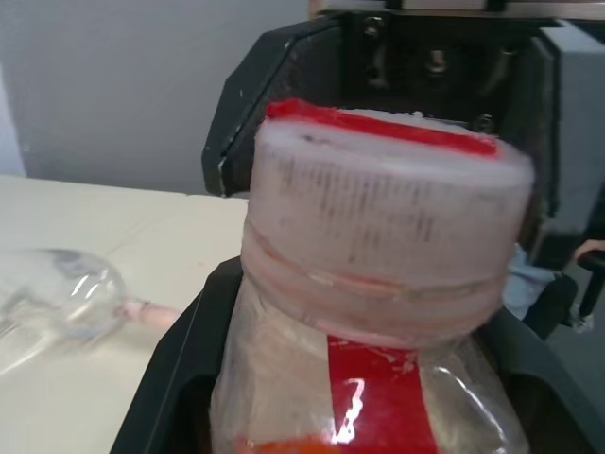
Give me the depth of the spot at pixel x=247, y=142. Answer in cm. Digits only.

6.5

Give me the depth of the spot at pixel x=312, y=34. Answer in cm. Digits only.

8.6

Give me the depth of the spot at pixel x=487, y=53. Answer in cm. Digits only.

9.3

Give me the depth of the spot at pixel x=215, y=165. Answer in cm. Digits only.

6.2

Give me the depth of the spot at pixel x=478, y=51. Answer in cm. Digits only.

9.4

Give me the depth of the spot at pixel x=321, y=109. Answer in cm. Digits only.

6.3

